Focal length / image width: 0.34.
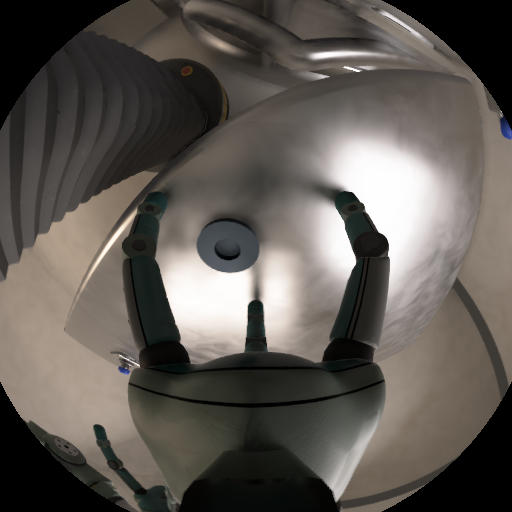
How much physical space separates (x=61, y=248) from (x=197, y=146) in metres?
2.622

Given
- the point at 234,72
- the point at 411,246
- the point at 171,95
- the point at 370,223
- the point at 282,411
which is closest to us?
the point at 282,411

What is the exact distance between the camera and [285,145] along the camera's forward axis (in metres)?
0.093

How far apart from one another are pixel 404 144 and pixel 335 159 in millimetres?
70

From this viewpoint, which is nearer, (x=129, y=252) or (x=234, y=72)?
(x=129, y=252)

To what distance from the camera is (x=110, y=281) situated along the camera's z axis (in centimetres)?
17.6

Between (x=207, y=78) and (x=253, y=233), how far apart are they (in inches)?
28.51

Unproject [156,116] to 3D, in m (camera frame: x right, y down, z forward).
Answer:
(-0.195, -0.273, 0.217)

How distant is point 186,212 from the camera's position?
0.122 metres

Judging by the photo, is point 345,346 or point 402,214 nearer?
point 345,346

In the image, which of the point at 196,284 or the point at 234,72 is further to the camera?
the point at 234,72

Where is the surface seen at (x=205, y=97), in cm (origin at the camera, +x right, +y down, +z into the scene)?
(-19.2, -60.3, 43.6)

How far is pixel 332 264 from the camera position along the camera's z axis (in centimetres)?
15.6

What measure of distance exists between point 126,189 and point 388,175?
1309mm

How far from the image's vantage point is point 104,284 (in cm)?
18.1

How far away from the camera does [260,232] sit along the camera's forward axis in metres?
0.135

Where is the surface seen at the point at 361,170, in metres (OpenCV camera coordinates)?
(0.078, -0.063, 0.100)

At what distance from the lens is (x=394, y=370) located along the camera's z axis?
1769mm

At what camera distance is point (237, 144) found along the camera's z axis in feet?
0.305

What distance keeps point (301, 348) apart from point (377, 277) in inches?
11.70

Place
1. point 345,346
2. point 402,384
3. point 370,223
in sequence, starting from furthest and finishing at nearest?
point 402,384 → point 370,223 → point 345,346

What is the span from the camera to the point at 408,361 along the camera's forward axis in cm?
170.1

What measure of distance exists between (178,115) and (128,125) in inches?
8.14
